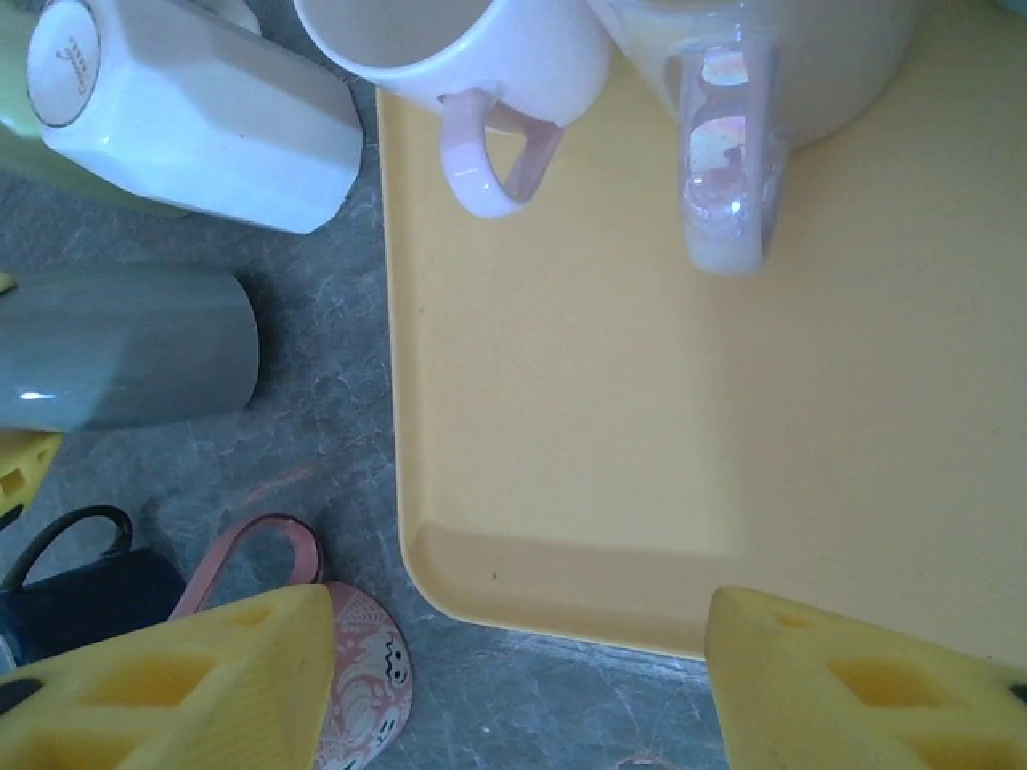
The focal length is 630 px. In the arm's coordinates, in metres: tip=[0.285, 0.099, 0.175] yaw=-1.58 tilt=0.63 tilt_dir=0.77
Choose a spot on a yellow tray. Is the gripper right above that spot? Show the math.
Yellow tray: at (633, 432)
Spot straight below the gripper: (715, 466)
Error right in the image ≈ -0.031 m
Error up in the image ≈ 0.012 m
Image right, in the arm's axes = (cos(yaw), sin(yaw)) = (cos(-1.58), sin(-1.58)) = (-0.009, -1.000)
Image up, in the arm's axes = (-sin(yaw), cos(yaw)) = (1.000, -0.009)
Move = error right × image right + error up × image up = -0.031 × (-0.009, -1.000) + 0.012 × (1.000, -0.009) = (0.012, 0.031) m
Target = tip + move = (0.285, 0.099) + (0.012, 0.031) = (0.297, 0.130) m
Length of the move = √(0.012² + 0.031²) = 0.033 m
Lined up (within 0.02 m)? 0.033 ≥ 0.02, so no
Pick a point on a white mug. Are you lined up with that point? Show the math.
White mug: at (507, 64)
Spot straight below the gripper: (715, 466)
Error right in the image ≈ -0.039 m
Error up in the image ≈ 0.121 m
Image right, in the arm's axes = (cos(yaw), sin(yaw)) = (cos(-1.58), sin(-1.58)) = (-0.009, -1.000)
Image up, in the arm's axes = (-sin(yaw), cos(yaw)) = (1.000, -0.009)
Move = error right × image right + error up × image up = -0.039 × (-0.009, -1.000) + 0.121 × (1.000, -0.009) = (0.121, 0.038) m
Target = tip + move = (0.285, 0.099) + (0.121, 0.038) = (0.406, 0.137) m
Length of the move = √(0.121² + 0.038²) = 0.127 m
Lined up (within 0.02 m)? 0.127 ≥ 0.02, so no
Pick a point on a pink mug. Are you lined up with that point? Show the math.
Pink mug: at (373, 682)
Spot straight below the gripper: (715, 466)
Error right in the image ≈ -0.142 m
Error up in the image ≈ -0.102 m
Image right, in the arm's axes = (cos(yaw), sin(yaw)) = (cos(-1.58), sin(-1.58)) = (-0.009, -1.000)
Image up, in the arm's axes = (-sin(yaw), cos(yaw)) = (1.000, -0.009)
Move = error right × image right + error up × image up = -0.142 × (-0.009, -1.000) + (-0.102) × (1.000, -0.009) = (-0.101, 0.143) m
Target = tip + move = (0.285, 0.099) + (-0.101, 0.143) = (0.184, 0.242) m
Length of the move = √((-0.101)² + 0.143²) = 0.175 m
Lined up (within 0.02 m)? 0.175 ≥ 0.02, so no
